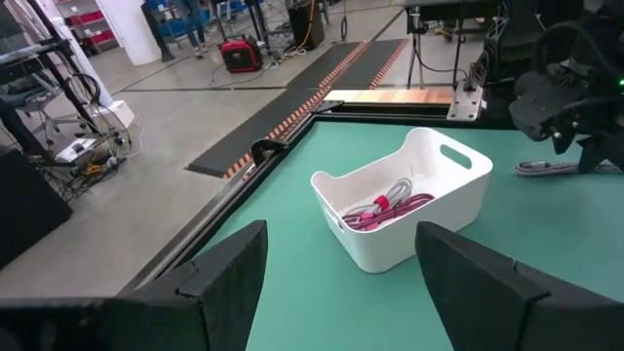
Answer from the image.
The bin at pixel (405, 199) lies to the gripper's right.
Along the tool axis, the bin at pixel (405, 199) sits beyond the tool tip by 32.0 centimeters.
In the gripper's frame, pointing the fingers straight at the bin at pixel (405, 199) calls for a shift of 11.8 centimeters to the right and 12.7 centimeters down.
